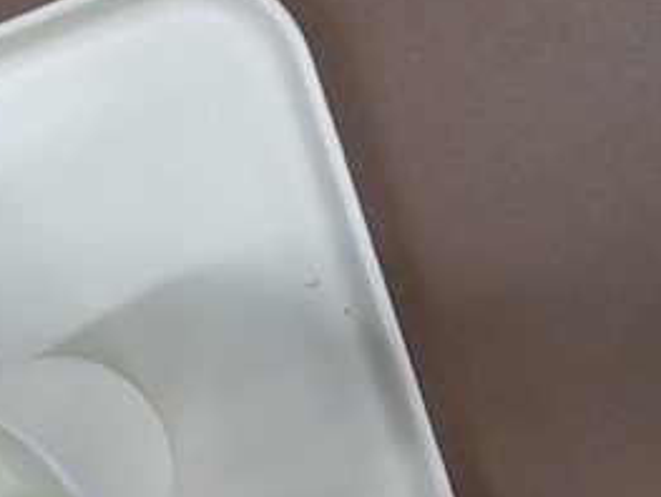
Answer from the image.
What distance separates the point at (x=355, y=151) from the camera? approximately 24.1 centimetres
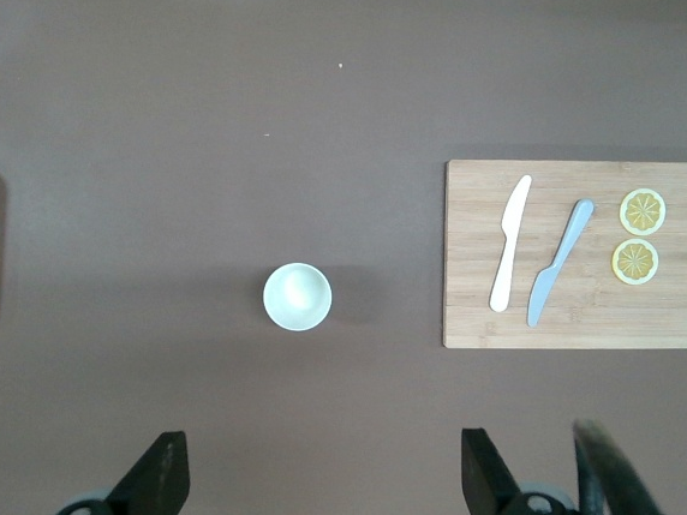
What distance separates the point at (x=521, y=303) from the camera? approximately 58.0 centimetres
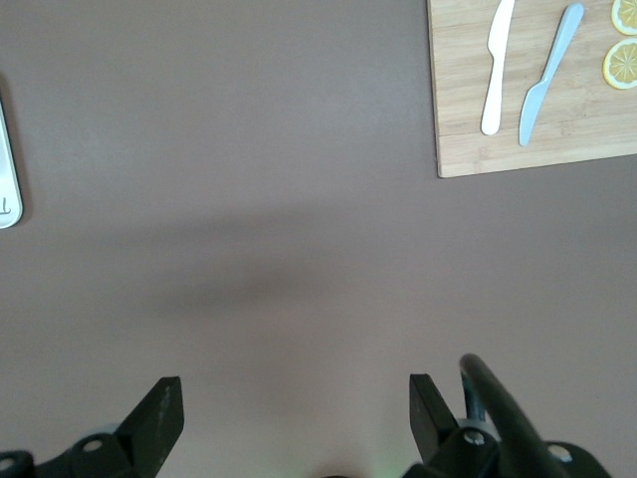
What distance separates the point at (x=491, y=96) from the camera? approximately 48.9 centimetres
